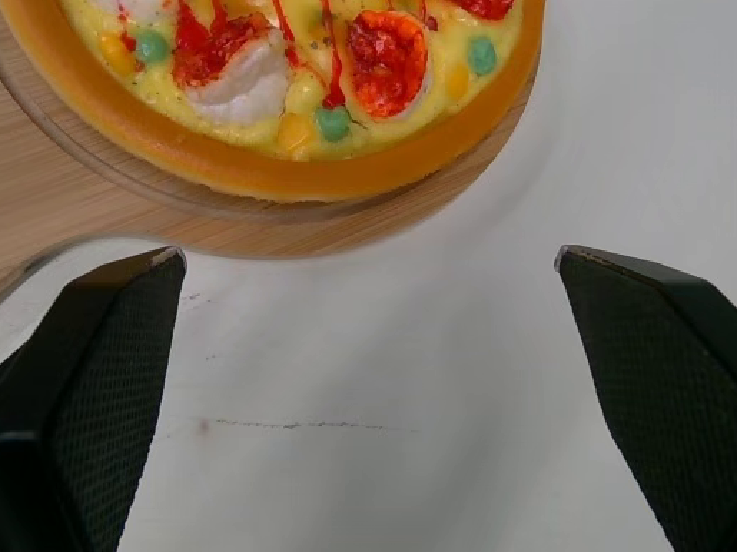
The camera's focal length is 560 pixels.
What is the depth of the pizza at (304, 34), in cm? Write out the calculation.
Actual span ≈ 14.8 cm
Edges: (15, 34), (540, 34)
Span in pixels = 540 − 15 = 525 px
Depth = focal length × actual span / span in pixels = 560 × 14.8 / 525 = 15.8 cm
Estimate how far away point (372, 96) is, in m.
0.15
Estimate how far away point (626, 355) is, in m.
0.08
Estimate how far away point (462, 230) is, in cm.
19.1
